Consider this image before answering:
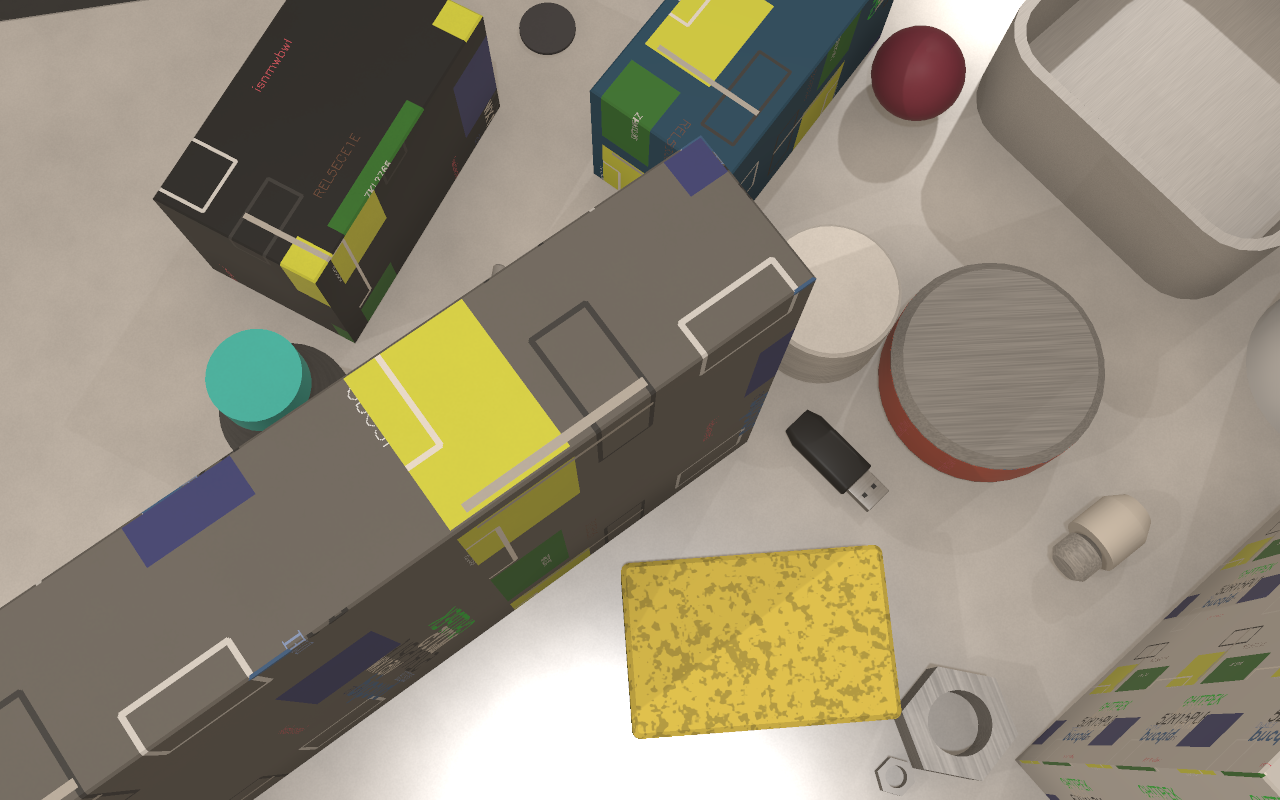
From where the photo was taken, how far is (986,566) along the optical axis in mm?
536

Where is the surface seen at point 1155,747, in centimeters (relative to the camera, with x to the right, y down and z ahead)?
(15.4, 10.4, 39.6)

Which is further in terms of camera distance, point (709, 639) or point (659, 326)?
point (709, 639)

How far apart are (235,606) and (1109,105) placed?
1.438 ft

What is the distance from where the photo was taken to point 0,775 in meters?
0.317

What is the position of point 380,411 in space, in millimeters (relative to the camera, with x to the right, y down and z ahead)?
(-67, 3, 341)

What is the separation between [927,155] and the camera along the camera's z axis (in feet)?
1.902

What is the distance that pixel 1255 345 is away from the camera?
55.2 cm

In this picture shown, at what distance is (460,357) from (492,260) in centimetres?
22.6

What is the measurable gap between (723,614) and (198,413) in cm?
23.2

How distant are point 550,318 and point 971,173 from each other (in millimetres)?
295

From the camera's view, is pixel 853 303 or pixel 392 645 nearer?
pixel 392 645

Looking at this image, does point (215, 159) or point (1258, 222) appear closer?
point (215, 159)

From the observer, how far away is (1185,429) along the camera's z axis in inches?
21.69

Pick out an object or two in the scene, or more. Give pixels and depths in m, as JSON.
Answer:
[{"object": "can", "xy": [991, 372], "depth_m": 0.519}, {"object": "box", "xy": [335, 151], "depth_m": 0.493}]

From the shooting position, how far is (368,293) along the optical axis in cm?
54.0

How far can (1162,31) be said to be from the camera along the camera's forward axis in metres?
0.593

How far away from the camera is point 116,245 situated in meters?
0.564
